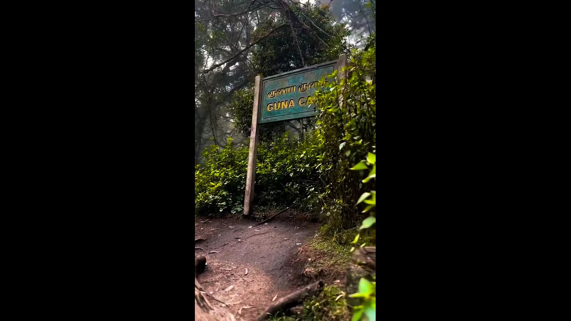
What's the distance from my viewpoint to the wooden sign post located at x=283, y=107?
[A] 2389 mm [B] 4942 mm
[B] 4942 mm
